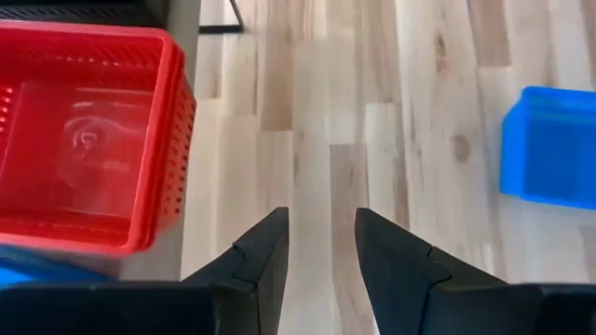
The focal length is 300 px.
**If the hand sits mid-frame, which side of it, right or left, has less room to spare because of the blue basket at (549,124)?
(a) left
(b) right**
(b)

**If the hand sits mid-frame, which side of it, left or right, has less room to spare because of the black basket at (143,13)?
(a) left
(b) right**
(a)

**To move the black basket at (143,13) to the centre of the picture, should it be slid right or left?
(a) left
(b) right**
(b)

